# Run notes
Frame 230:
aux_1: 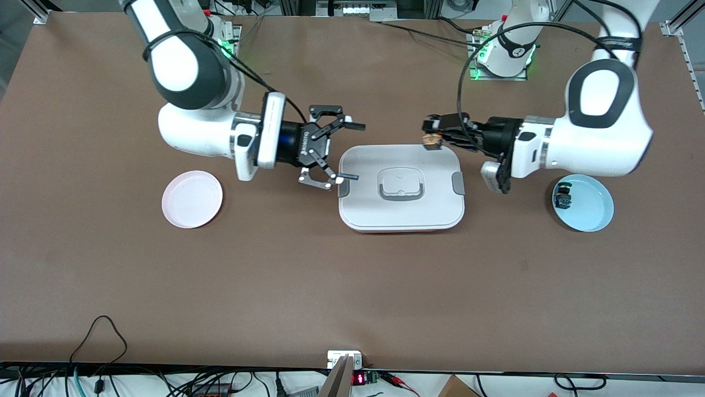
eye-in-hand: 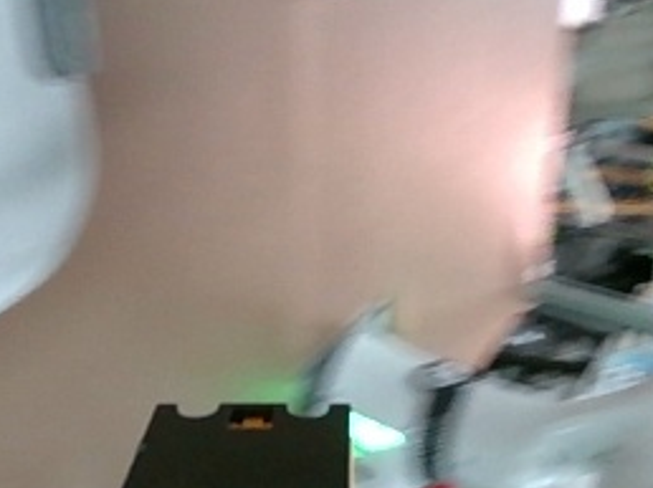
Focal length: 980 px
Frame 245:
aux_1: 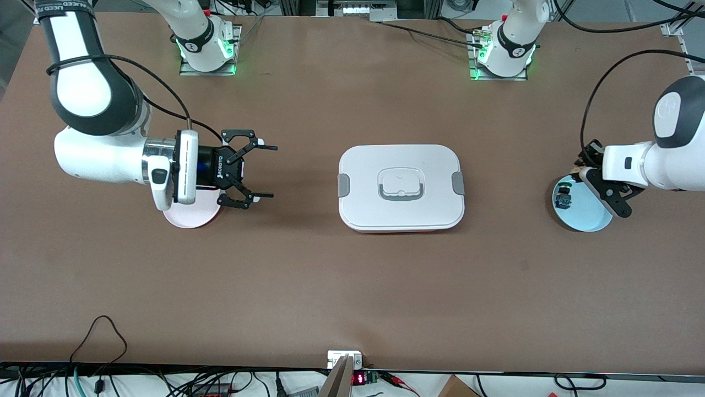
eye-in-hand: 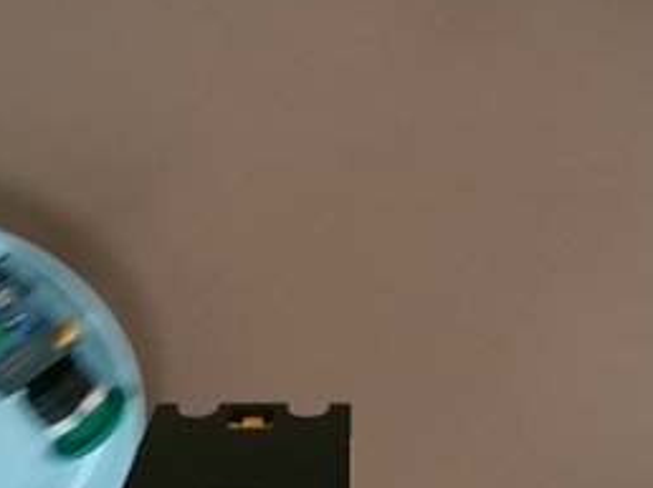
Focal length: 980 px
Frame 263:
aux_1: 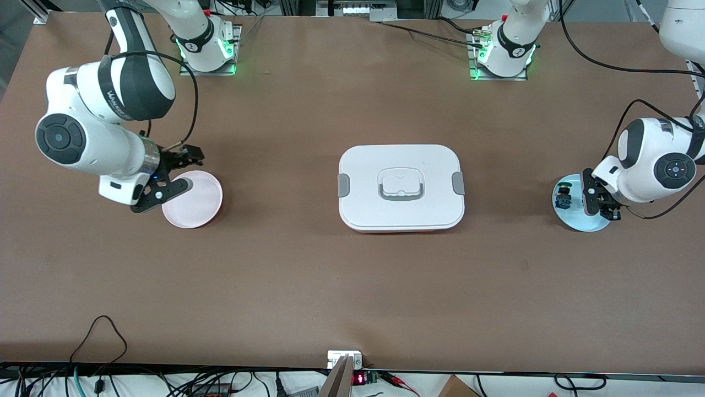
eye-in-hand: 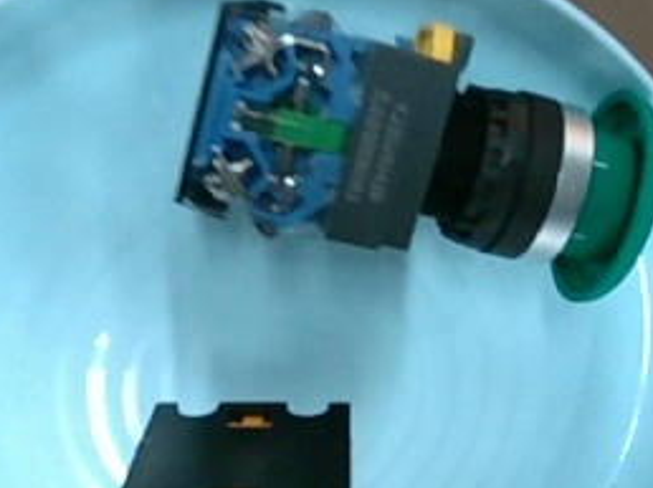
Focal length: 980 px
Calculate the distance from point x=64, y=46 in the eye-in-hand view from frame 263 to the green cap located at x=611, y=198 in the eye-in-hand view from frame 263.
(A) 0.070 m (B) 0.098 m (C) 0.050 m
B
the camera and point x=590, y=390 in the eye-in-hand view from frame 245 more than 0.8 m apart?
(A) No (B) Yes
A
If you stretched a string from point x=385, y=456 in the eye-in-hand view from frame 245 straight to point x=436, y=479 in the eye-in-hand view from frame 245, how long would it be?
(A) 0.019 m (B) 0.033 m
B
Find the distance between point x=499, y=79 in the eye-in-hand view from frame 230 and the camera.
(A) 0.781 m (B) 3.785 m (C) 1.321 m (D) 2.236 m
C
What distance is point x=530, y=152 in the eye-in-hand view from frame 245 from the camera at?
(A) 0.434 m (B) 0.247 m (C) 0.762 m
A
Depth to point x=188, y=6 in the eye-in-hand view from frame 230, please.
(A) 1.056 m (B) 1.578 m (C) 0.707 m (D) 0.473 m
C
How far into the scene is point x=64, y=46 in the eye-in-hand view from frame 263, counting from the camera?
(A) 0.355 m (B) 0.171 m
B
